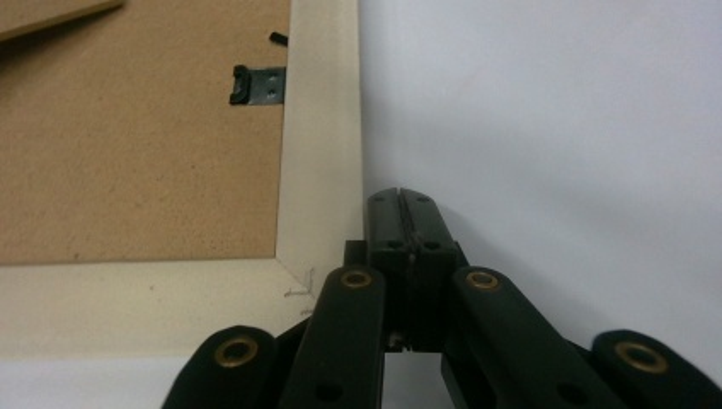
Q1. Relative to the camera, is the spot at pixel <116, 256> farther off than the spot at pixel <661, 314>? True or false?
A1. true

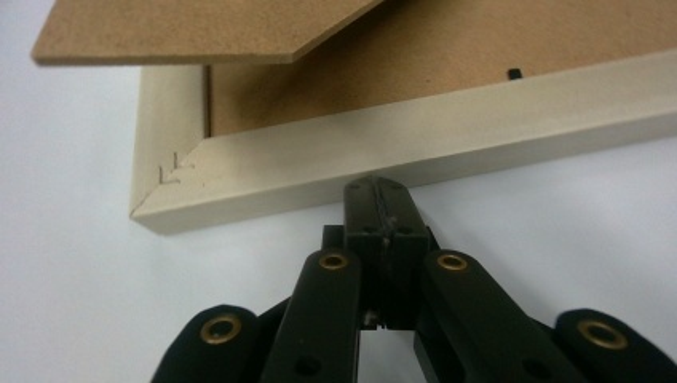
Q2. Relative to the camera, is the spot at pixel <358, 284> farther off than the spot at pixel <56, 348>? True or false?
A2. false

